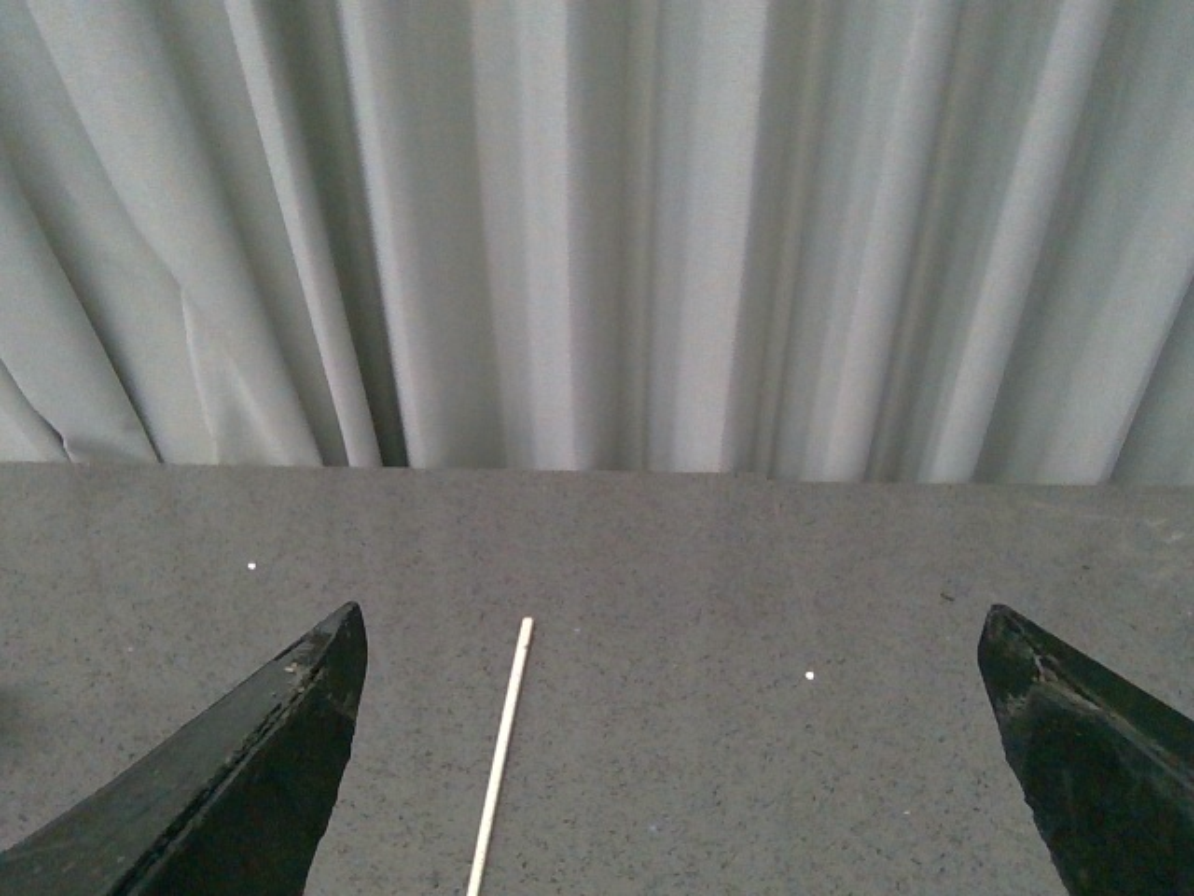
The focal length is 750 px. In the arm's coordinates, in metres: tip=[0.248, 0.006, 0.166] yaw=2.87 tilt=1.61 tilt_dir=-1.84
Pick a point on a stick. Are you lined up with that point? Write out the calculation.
Stick: at (528, 624)
Where the gripper would land if lowered straight down: below the picture
Offset right in the picture: about -0.064 m
Offset up in the picture: about 0.312 m
Picture right, in the arm's axes = (cos(yaw), sin(yaw)) = (cos(2.87), sin(2.87)) = (-0.963, 0.268)
Picture up, in the arm's axes = (-sin(yaw), cos(yaw)) = (-0.268, -0.963)
Move = offset right * picture right + offset up * picture up = -0.064 * (-0.963, 0.268) + 0.312 * (-0.268, -0.963) = (-0.022, -0.318) m
New position = tip + move = (0.248, 0.006) + (-0.022, -0.318) = (0.226, -0.312) m
Length of the move = sqrt((-0.022)^2 + (-0.318)^2) = 0.319 m
Lined up (within 0.02 m)? 0.319 >= 0.02, so no
